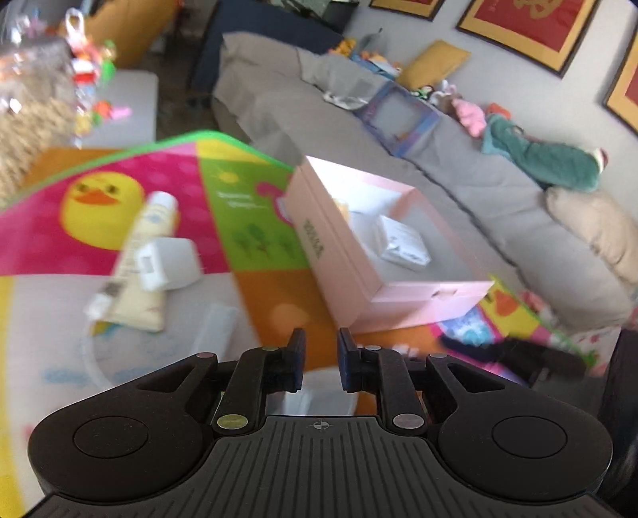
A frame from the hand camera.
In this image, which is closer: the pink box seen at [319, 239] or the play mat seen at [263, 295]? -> the play mat
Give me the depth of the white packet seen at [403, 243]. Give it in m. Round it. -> 0.38 m
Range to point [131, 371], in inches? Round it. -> 6 in
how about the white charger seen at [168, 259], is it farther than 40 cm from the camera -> nope
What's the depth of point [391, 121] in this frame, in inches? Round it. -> 49 in
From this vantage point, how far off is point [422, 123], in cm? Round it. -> 112 cm
